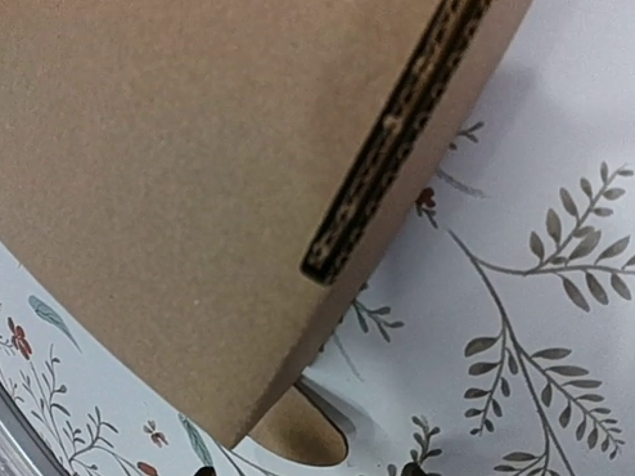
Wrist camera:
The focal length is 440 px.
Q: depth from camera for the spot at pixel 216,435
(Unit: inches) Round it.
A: 3 inches
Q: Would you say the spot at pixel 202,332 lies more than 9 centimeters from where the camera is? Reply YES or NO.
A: NO
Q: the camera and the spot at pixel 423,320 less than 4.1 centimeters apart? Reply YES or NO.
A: NO
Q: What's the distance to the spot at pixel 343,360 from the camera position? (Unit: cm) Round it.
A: 9 centimeters
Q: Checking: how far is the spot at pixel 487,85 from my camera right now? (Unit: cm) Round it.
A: 7 centimeters
